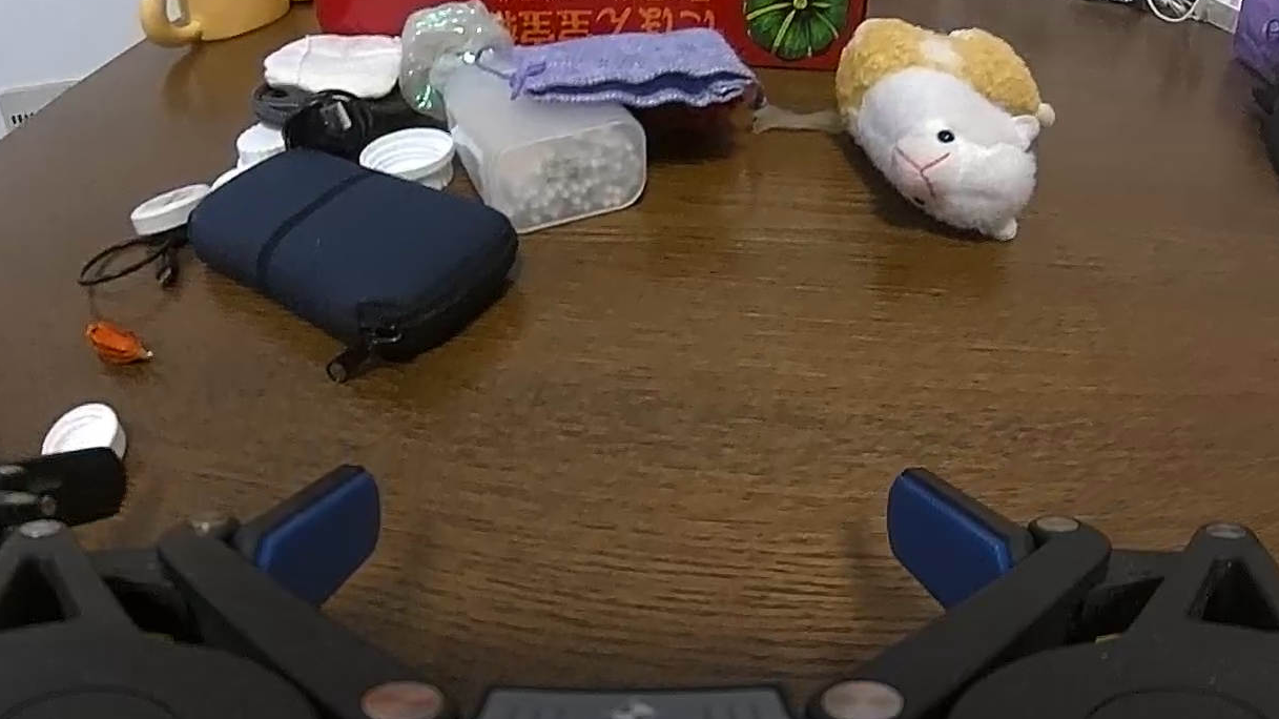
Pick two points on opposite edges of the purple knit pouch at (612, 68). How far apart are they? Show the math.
Physical size ≈ 9.3 cm
Endpoints: (512, 71), (745, 66)
Size in pixels = √((745 − 512)² + (71 − 66)²) = 233 px
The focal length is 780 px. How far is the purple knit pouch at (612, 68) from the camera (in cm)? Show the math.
Distance from the camera = focal length × physical size ÷ size in pixels = 780 × 9.3 ÷ 233 = 31.1 cm
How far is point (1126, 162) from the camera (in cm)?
34.4
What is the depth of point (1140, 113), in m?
0.40
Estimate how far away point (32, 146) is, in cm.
41.8
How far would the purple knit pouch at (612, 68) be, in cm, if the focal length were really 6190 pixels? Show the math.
Distance from the camera = focal length × physical size ÷ size in pixels = 6190 × 9.3 ÷ 233 = 247.1 cm
